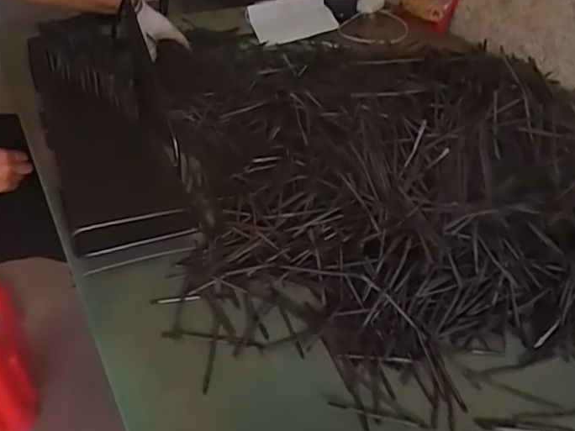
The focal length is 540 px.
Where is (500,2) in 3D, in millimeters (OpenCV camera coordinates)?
(455, -456, 1165)

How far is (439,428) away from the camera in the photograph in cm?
53.9

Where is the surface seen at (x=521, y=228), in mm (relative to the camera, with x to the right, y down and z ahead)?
(262, 14, 619)

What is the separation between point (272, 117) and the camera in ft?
2.705

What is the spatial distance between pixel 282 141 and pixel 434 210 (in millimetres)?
281

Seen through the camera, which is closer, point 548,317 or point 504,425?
point 504,425

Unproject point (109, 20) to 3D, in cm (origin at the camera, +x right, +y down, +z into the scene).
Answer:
(-37.0, -40.6, 110.2)

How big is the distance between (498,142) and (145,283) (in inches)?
17.85

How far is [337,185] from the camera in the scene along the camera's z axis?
66.4 centimetres

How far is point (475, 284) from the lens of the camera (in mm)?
623

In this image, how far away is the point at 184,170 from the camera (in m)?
0.893

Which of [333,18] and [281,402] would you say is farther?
[333,18]

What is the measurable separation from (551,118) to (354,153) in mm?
230

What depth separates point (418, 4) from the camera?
1.294 m

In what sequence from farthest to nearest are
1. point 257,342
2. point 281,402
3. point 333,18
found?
point 333,18, point 257,342, point 281,402

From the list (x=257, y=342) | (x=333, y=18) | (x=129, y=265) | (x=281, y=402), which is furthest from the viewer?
(x=333, y=18)

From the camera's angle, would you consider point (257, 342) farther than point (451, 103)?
No

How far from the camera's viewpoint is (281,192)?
28.78 inches

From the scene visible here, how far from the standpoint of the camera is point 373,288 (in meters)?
0.630

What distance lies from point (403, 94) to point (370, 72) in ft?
0.171

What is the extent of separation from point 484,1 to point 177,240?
919 millimetres

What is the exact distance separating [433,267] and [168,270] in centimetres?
31.6

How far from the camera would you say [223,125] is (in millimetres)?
887
